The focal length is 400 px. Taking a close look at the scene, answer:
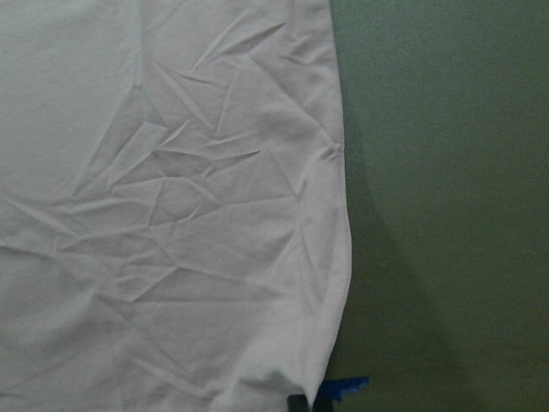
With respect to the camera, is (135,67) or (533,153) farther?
(135,67)

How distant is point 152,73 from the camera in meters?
0.230

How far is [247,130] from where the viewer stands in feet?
0.724

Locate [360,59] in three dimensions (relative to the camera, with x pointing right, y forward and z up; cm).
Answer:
(4.7, 21.9, 8.0)

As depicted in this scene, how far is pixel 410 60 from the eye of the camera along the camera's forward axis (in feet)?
0.706

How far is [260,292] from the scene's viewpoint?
0.691 ft

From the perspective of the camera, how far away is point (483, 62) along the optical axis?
0.691 feet

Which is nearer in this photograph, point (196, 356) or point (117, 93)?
point (196, 356)

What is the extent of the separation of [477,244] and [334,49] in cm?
12.9

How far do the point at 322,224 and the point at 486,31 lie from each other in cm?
13.6

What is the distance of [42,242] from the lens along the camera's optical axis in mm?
227

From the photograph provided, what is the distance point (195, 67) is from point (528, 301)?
21.6 centimetres

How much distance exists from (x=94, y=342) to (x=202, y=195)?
10.0 centimetres

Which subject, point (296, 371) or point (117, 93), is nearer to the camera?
point (296, 371)

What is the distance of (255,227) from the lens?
0.214 m

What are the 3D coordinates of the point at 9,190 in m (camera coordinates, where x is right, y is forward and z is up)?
(-0.157, 0.233, 0.008)

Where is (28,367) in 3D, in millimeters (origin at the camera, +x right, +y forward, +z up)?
(-138, 220, -91)

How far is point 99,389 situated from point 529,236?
23.9cm

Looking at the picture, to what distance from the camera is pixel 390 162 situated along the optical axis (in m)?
0.211

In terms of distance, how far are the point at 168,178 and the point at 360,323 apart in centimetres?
13.0

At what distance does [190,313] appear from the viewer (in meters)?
0.214
